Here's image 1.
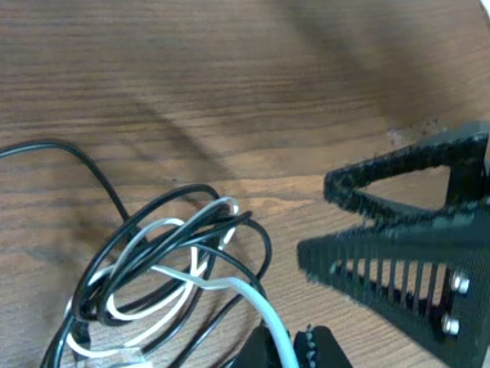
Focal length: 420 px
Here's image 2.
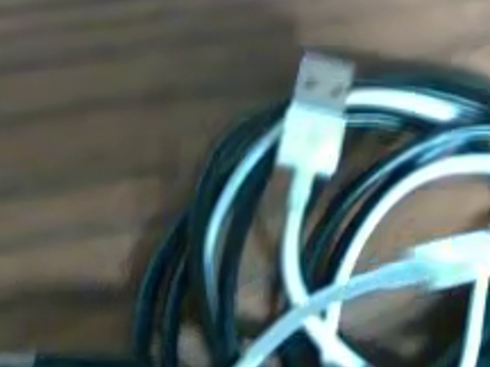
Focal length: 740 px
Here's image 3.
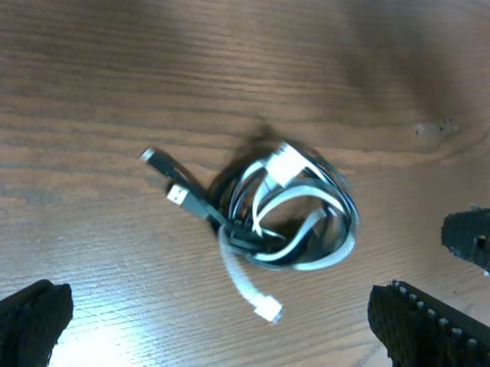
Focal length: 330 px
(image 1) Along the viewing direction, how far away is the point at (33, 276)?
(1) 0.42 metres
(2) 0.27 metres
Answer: 2
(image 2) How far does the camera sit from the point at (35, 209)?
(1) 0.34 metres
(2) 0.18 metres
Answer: 2
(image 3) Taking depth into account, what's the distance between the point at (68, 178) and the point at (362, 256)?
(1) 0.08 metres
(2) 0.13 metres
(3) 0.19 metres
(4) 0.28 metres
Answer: 4
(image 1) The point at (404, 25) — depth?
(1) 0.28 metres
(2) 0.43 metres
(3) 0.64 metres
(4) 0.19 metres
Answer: 2
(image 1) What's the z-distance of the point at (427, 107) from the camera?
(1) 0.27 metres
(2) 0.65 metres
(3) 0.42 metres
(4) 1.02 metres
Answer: 3
